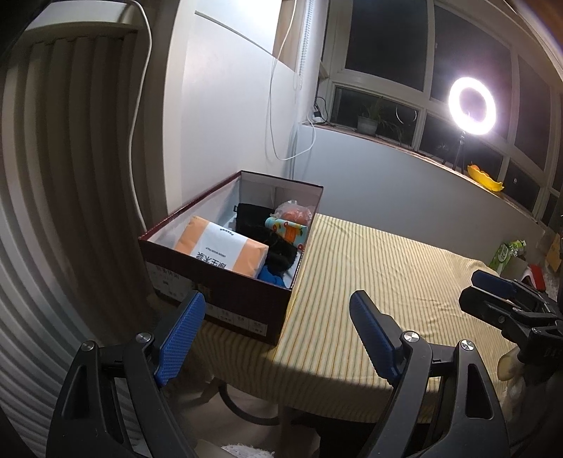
[request] Where along the depth axis is pixel [179, 346], counting from the camera in centimetres? Number only.
[reply] 7.6
[request] how far pixel [99, 305] from pixel [135, 74]
(Unit: centimetres) Number only.
[reply] 41.9
[request] Guess how far pixel [99, 305] is from the lens. (Unit: centimetres) Number only.
[reply] 31.0
[request] the depth at pixel [261, 187] in centimetres? Number only.
[reply] 47.4
[request] What is the distance between the camera and pixel [116, 175] in centimetres? Number only.
[reply] 26.9
[request] Estimate how far from the lens pixel [256, 249] is. (Unit: centimetres) Number only.
[reply] 26.2
[request] I'm trying to figure out how much farther back pixel [366, 177] is than pixel [135, 74]. Any idea in centimetres? Number only.
[reply] 60.4
